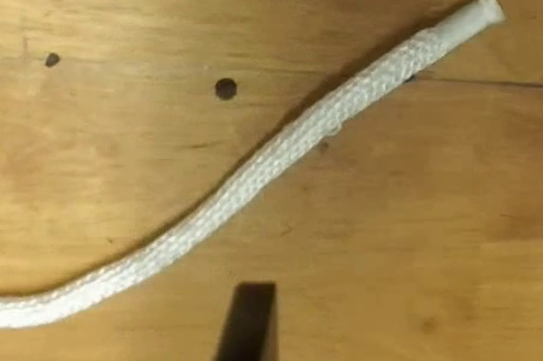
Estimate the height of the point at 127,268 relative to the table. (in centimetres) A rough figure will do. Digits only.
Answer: 0
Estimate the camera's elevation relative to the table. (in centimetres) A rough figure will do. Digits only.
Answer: 37
